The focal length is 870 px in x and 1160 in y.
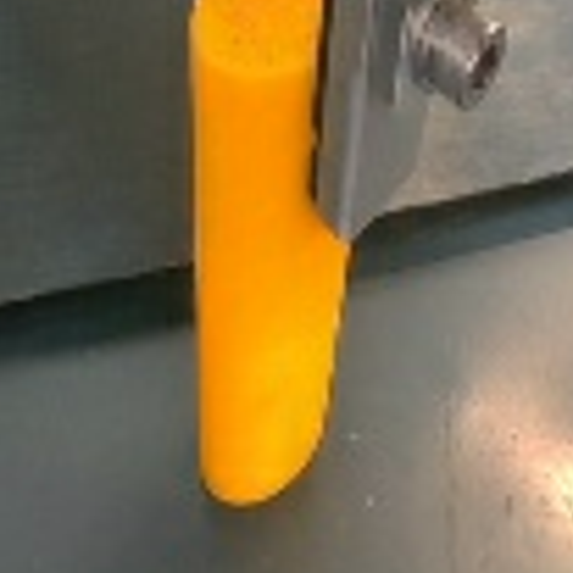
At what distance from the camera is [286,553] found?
197 millimetres

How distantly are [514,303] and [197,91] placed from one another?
0.125m

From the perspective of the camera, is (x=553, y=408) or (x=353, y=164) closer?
(x=353, y=164)

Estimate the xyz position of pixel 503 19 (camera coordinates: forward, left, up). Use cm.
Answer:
(23.5, -5.7, 5.3)

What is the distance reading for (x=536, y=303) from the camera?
23.4 cm

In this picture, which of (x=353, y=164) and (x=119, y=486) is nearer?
(x=353, y=164)

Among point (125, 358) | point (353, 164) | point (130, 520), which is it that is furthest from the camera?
point (125, 358)

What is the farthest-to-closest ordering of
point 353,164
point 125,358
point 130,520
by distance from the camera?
point 125,358 → point 130,520 → point 353,164

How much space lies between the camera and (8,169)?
0.212m

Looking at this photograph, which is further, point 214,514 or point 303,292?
point 214,514

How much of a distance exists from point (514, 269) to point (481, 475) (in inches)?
1.98

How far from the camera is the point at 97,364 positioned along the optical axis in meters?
0.219

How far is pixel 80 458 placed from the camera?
20.6cm

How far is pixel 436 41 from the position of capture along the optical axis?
11.1cm

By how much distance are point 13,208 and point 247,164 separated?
9.7 cm

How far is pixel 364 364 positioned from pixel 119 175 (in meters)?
0.071

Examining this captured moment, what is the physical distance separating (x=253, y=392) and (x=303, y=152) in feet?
0.157

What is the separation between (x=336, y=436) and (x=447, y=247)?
0.184 feet

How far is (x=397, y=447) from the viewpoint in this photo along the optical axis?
21.2cm

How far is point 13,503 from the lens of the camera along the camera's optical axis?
0.655 feet

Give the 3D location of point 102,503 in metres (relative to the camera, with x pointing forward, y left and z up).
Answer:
(0.201, 0.043, -0.038)

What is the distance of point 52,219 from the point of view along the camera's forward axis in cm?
21.5

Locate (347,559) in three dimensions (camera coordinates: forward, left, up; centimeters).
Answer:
(19.7, -1.4, -4.6)
